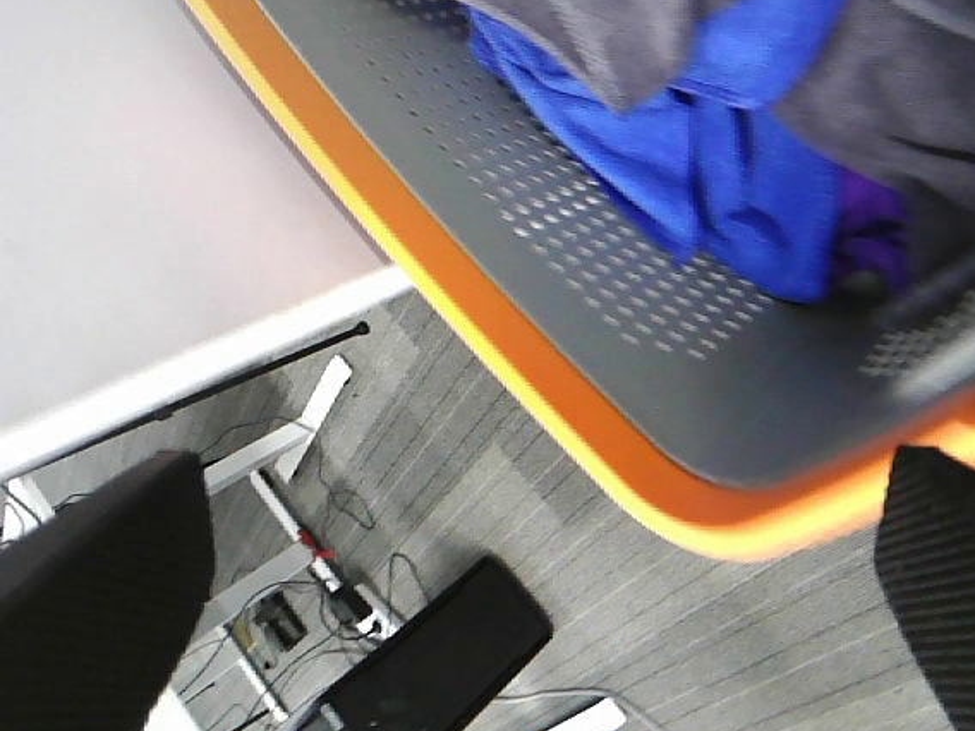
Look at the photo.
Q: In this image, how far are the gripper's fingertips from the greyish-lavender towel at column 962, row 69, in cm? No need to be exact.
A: 26 cm
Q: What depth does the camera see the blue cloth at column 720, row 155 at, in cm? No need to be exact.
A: 37 cm
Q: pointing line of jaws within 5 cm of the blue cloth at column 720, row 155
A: nope
